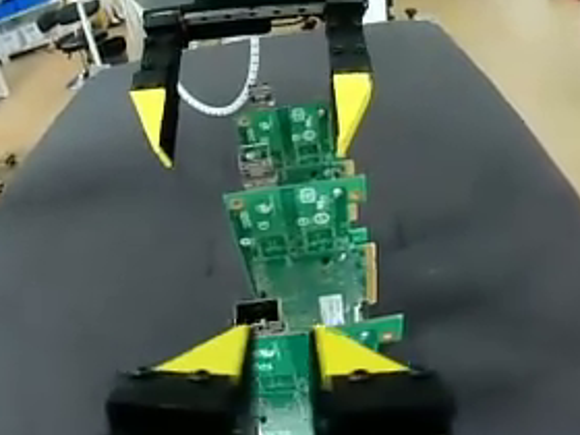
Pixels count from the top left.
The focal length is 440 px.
1. What distance is the spot at <307, 179> from the camera at (inches)? Just the number.
11.1
2. I want the one farther from the camera, the spot at <332, 382> or the spot at <322, 164>.
spot at <322, 164>
3. Let me know the depth of the spot at <75, 75>. Answer in inches. Just the number.
120.3
4. What distance separates the spot at <543, 36> from the camera (inches)? Just the number.
89.9
5. distance camera the spot at <471, 197>
Answer in inches. Just the number.
15.0
6. How much distance separates the camera from the spot at <94, 338> (inches)? Just the number.
12.7
7. I'm wondering how far the spot at <332, 382> is from the spot at <75, 75>. Answer in inches. Just the number.
142.4
8. Measure the straight-line distance from the spot at <322, 164> to the spot at <471, 197>. Answer in inches. Just the number.
7.1
